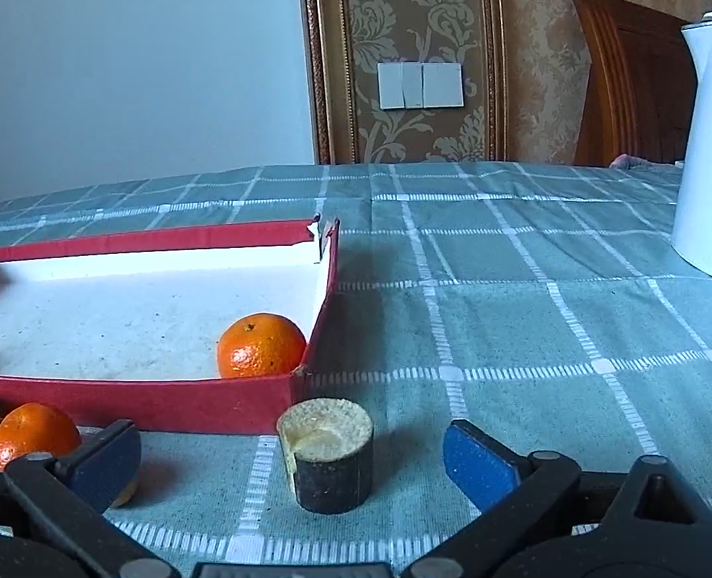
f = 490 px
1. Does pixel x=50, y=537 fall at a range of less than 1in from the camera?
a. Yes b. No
b. No
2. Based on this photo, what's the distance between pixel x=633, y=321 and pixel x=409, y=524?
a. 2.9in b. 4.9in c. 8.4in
c. 8.4in
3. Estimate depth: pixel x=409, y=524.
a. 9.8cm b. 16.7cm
b. 16.7cm
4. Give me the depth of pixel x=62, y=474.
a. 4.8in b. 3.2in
b. 3.2in
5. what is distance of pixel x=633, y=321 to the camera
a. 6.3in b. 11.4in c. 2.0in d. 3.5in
b. 11.4in
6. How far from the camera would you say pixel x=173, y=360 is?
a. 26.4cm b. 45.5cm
a. 26.4cm
